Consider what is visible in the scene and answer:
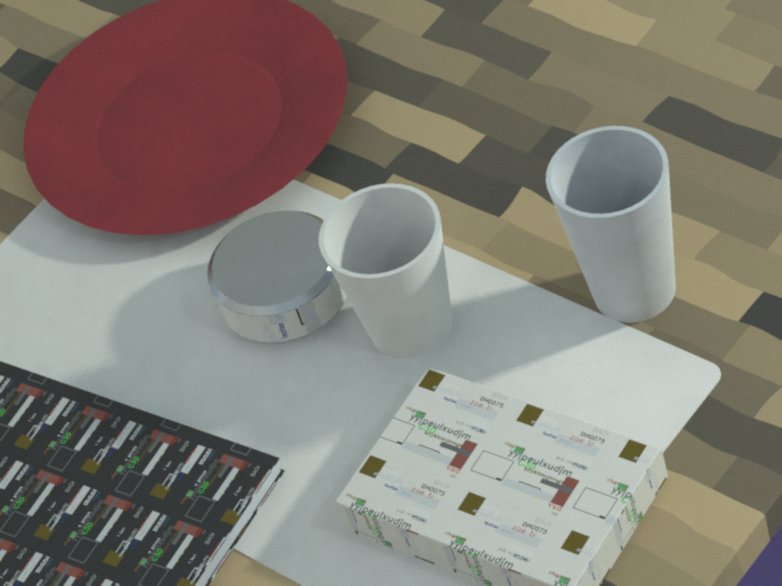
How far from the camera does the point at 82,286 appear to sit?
5.577ft

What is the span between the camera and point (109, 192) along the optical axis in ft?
5.70

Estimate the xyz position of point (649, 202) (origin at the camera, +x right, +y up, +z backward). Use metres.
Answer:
(0.146, 0.051, -1.499)

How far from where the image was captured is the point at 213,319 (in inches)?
65.25

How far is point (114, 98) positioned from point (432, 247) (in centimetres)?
35.5

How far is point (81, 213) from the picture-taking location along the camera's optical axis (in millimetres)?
1721

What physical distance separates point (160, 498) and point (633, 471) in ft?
0.93

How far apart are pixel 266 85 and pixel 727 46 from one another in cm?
30.8

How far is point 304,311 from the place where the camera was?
161.1cm

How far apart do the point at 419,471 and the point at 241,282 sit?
191mm

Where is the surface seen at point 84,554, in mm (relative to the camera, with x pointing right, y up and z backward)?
(-178, -152, -1543)

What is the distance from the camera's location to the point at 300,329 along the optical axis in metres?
1.62

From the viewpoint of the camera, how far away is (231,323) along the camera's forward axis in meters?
1.63

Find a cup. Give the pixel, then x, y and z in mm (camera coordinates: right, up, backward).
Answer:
(626, 238), at (134, 31, -1514)

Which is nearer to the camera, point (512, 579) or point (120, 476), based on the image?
point (512, 579)

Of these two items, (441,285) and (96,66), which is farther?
(96,66)

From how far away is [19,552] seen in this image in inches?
61.20

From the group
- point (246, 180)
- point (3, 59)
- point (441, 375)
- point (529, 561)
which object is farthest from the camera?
point (3, 59)
